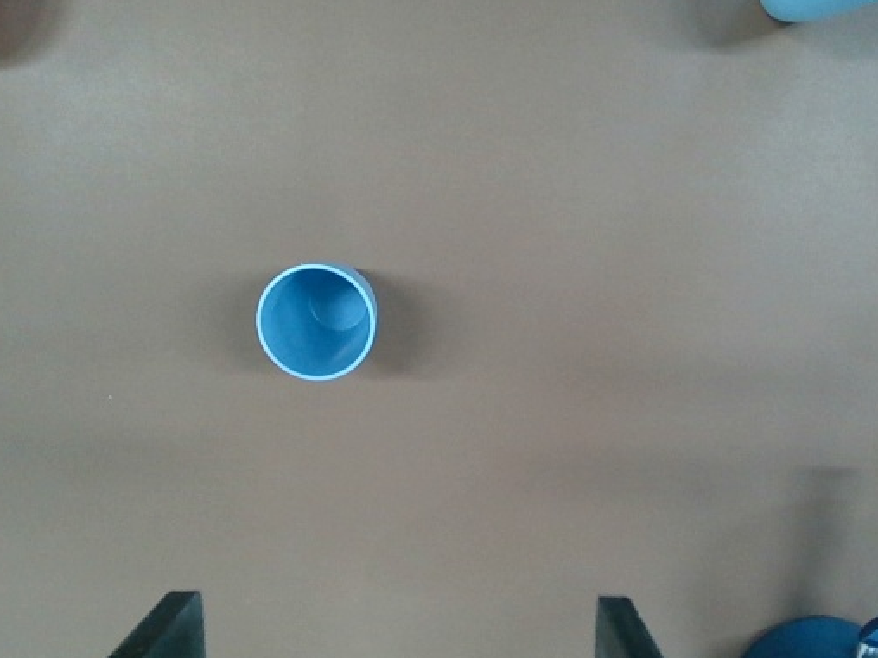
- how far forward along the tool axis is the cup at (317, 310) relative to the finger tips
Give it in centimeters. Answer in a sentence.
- Counting only the direction the gripper points, the cup at (317, 310) is ahead of the jaw tips by 39.0 cm.
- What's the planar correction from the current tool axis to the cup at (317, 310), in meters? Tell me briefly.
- You'd move 0.094 m to the left and 0.063 m up.
